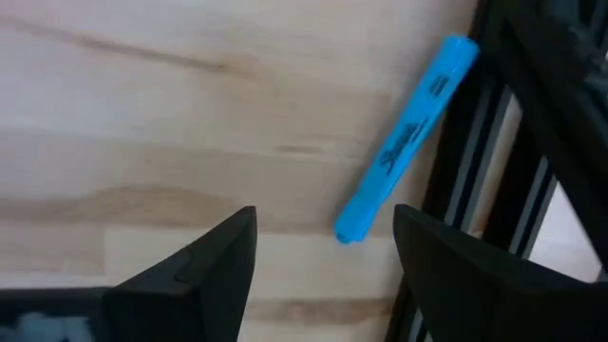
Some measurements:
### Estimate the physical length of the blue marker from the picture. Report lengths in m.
0.119

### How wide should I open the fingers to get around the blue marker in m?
0.017

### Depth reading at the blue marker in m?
0.156

